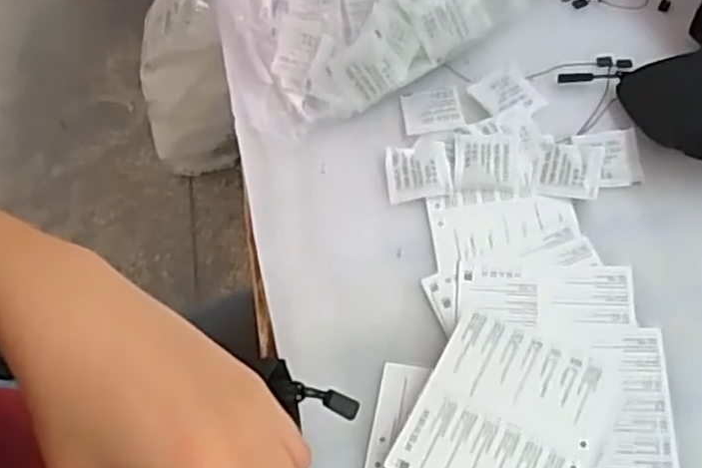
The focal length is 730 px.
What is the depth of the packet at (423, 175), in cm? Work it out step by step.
Opposite edges: (385, 175), (451, 164)
True size ≈ 4.4 cm
Size in pixels = √((451 − 385)² + (175 − 164)²) = 67 px
Depth = focal length × true size ÷ size in pixels = 730 × 4.4 ÷ 67 = 47.9 cm
